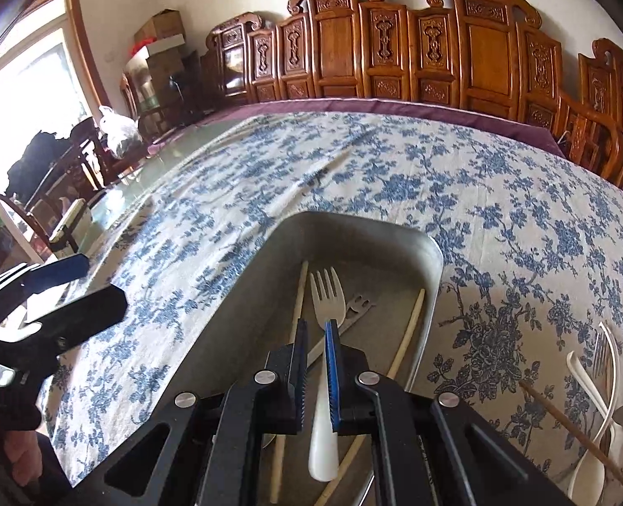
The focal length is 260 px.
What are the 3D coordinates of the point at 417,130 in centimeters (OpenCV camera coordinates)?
(19.4, -23.0, 41.0)

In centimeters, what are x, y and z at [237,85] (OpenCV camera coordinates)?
(-47.0, -107.0, 133.3)

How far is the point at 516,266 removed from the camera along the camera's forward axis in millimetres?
184

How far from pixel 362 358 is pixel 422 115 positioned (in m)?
0.92

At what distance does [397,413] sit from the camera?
5.9cm

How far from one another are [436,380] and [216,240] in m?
0.27

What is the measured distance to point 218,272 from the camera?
9.81 inches

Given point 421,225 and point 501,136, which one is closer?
point 421,225

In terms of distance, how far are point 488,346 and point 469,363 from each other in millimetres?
22

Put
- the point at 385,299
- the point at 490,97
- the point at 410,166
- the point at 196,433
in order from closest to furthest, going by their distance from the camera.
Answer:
the point at 196,433 < the point at 385,299 < the point at 410,166 < the point at 490,97

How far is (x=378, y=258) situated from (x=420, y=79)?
107.8 cm

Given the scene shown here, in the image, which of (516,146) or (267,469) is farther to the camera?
(516,146)

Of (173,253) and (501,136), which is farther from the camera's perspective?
(501,136)

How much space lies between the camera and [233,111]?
4.192 ft

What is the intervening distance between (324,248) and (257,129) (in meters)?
0.45

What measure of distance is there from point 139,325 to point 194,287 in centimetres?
7.8

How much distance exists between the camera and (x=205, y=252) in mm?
277

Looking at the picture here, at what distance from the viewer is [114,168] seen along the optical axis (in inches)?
47.49

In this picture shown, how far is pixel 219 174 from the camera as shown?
0.41 metres

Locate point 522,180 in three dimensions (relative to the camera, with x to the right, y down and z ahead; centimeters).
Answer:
(30.6, -11.0, 26.8)

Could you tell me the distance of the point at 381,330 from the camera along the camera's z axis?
0.17 m

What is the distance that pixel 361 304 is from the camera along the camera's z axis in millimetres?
191

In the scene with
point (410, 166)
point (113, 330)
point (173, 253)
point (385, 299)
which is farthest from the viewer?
point (410, 166)
